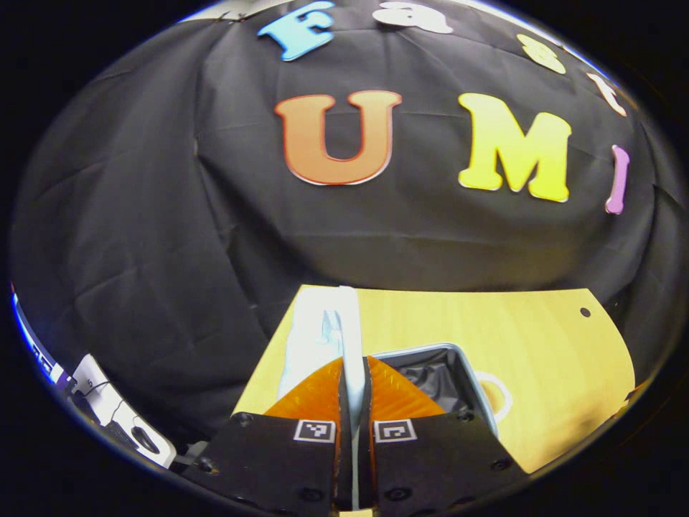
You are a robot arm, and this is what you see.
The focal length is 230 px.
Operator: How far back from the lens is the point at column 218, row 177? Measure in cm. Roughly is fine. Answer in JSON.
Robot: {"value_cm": 54}
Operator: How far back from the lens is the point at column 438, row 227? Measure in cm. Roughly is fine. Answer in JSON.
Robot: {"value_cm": 54}
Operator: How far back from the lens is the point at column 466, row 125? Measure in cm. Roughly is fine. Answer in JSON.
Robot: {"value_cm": 39}
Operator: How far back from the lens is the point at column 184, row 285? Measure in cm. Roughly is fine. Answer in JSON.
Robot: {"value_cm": 54}
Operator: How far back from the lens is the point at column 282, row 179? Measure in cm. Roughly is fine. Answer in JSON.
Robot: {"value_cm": 55}
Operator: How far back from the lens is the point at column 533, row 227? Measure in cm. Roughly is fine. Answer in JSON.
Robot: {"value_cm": 47}
